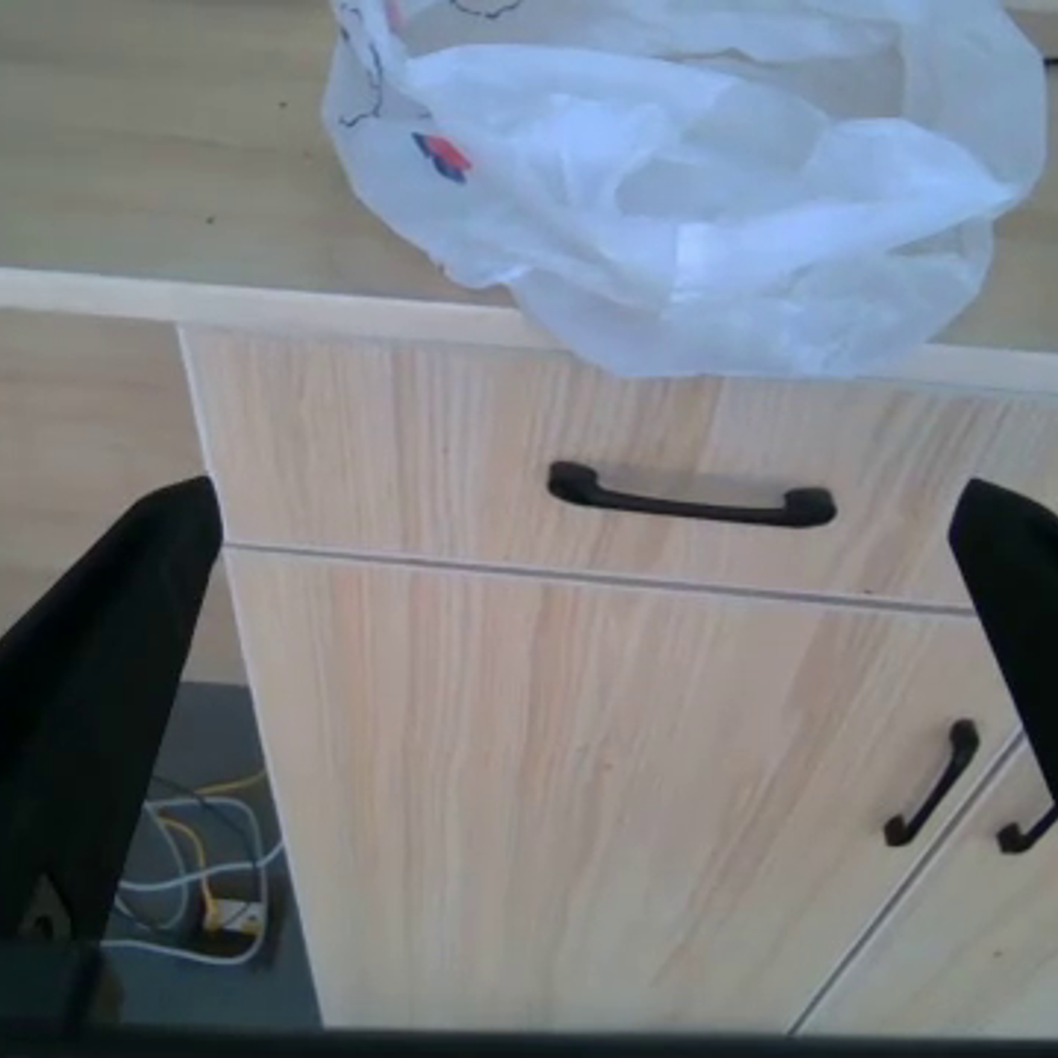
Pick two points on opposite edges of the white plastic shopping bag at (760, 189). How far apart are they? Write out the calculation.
Physical size ~ 23.8 cm
Edges: (354, 189), (1033, 189)
Size in pixels = 1033 - 354 = 679 px
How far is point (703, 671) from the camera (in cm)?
52.3
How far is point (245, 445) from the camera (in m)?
0.431
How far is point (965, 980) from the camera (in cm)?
77.6
